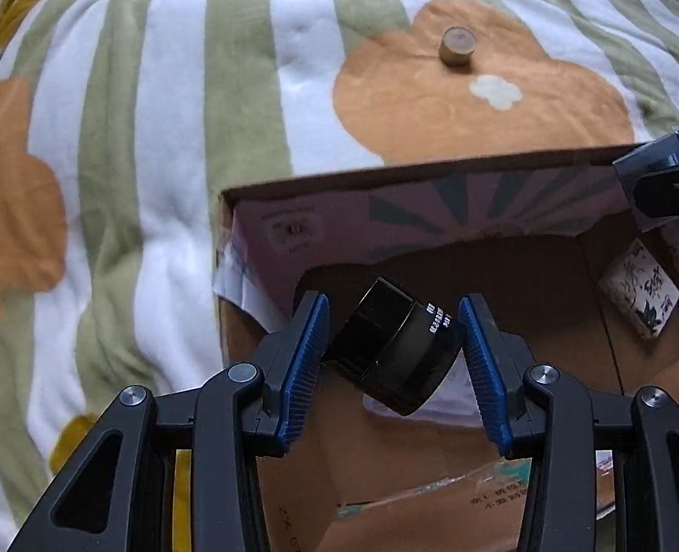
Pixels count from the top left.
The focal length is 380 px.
### Could you tell me how far apart the point at (638, 487) and the point at (465, 439) really are (inches)? Answer in a sentence.
The direct distance between the point at (638, 487) and the point at (465, 439) works out to 7.0 in.

### Give the range difference of the point at (465, 439) relative to the point at (638, 487). Answer in inches. Answer in a sentence.
The front-to-back separation from the point at (638, 487) back to the point at (465, 439) is 6.6 in.

### camera to the point at (540, 350) distance pls
Answer in inches. Answer in a sentence.
From the lens, the point at (540, 350) is about 8.9 in away.

### Roughly how far is the point at (493, 74) from the point at (539, 239) in the actual scene (inches)? Answer in a sentence.
The distance from the point at (493, 74) to the point at (539, 239) is 6.7 in.

### How far from the camera would you say the point at (539, 239) is (inches)? Answer in a sentence.
From where the picture was taken, the point at (539, 239) is about 9.5 in away.

### Please compute the straight-line distance between the point at (540, 350) and the point at (199, 12). Answer in inches. Answer in a sentence.
The 3D distance between the point at (540, 350) and the point at (199, 12) comes to 17.2 in.

